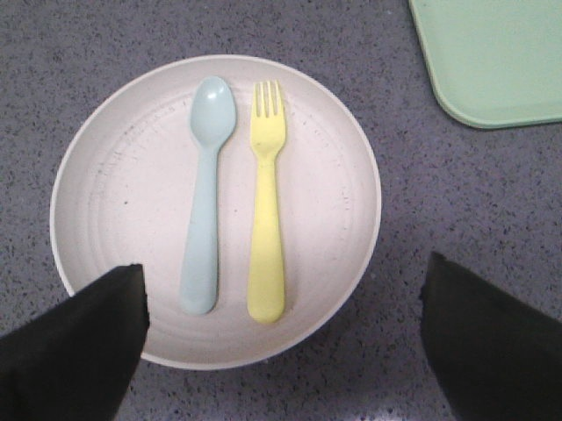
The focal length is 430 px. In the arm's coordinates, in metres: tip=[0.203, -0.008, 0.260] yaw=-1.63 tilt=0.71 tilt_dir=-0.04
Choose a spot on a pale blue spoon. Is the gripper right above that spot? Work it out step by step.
Pale blue spoon: at (213, 109)
Going straight down, the gripper lands at: (275, 334)
Gap right in the picture ≈ -0.047 m
Gap up in the picture ≈ 0.151 m
Picture right, in the arm's axes = (cos(yaw), sin(yaw)) = (cos(-1.63), sin(-1.63)) = (-0.059, -0.998)
Picture up, in the arm's axes = (-sin(yaw), cos(yaw)) = (0.998, -0.059)
Move = gap right × picture right + gap up × picture up = -0.047 × (-0.059, -0.998) + 0.151 × (0.998, -0.059) = (0.153, 0.038) m
Goal = tip + move = (0.203, -0.008) + (0.153, 0.038) = (0.356, 0.030) m
Length of the move = √(0.153² + 0.038²) = 0.158 m
Lined up (within 0.02 m)? 0.158 ≥ 0.02, so no
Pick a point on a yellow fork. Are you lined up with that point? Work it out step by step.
Yellow fork: at (266, 281)
Going straight down, the gripper lands at: (275, 334)
Gap right in the picture ≈ -0.006 m
Gap up in the picture ≈ 0.031 m
Picture right, in the arm's axes = (cos(yaw), sin(yaw)) = (cos(-1.63), sin(-1.63)) = (-0.059, -0.998)
Picture up, in the arm's axes = (-sin(yaw), cos(yaw)) = (0.998, -0.059)
Move = gap right × picture right + gap up × picture up = -0.006 × (-0.059, -0.998) + 0.031 × (0.998, -0.059) = (0.031, 0.004) m
Goal = tip + move = (0.203, -0.008) + (0.031, 0.004) = (0.234, -0.004) m
Length of the move = √(0.031² + 0.004²) = 0.031 m
Lined up (within 0.02 m)? 0.031 ≥ 0.02, so no
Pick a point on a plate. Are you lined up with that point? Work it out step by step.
Plate: at (126, 180)
Going straight down, the gripper lands at: (275, 334)
Gap right in the picture ≈ -0.104 m
Gap up in the picture ≈ 0.099 m
Picture right, in the arm's axes = (cos(yaw), sin(yaw)) = (cos(-1.63), sin(-1.63)) = (-0.059, -0.998)
Picture up, in the arm's axes = (-sin(yaw), cos(yaw)) = (0.998, -0.059)
Move = gap right × picture right + gap up × picture up = -0.104 × (-0.059, -0.998) + 0.099 × (0.998, -0.059) = (0.105, 0.098) m
Goal = tip + move = (0.203, -0.008) + (0.105, 0.098) = (0.308, 0.090) m
Length of the move = √(0.105² + 0.098²) = 0.144 m
Lined up (within 0.02 m)? 0.144 ≥ 0.02, so no
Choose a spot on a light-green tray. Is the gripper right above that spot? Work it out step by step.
Light-green tray: at (493, 52)
Going straight down, the gripper lands at: (275, 334)
Gap right in the picture ≈ 0.159 m
Gap up in the picture ≈ 0.208 m
Picture right, in the arm's axes = (cos(yaw), sin(yaw)) = (cos(-1.63), sin(-1.63)) = (-0.059, -0.998)
Picture up, in the arm's axes = (-sin(yaw), cos(yaw)) = (0.998, -0.059)
Move = gap right × picture right + gap up × picture up = 0.159 × (-0.059, -0.998) + 0.208 × (0.998, -0.059) = (0.198, -0.171) m
Goal = tip + move = (0.203, -0.008) + (0.198, -0.171) = (0.401, -0.179) m
Length of the move = √(0.198² + (-0.171)²) = 0.262 m
Lined up (within 0.02 m)? 0.262 ≥ 0.02, so no
